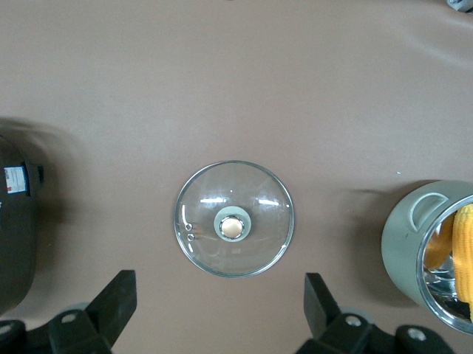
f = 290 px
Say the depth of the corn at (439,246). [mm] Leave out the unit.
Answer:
519
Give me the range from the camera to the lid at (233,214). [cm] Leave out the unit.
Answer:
54.6
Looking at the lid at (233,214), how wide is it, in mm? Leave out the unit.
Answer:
243
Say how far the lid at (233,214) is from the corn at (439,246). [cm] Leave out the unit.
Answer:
38.1
